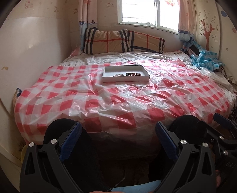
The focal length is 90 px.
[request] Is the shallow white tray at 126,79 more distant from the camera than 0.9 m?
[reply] no
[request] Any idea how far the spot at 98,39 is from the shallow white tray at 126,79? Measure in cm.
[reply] roughly 85.4 cm
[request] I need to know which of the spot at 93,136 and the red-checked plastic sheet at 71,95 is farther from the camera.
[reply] the red-checked plastic sheet at 71,95
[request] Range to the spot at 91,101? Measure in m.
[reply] roughly 0.369 m
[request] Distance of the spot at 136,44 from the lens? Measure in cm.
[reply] roughly 110.2 cm
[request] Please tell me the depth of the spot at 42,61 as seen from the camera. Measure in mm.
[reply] roughly 620 mm
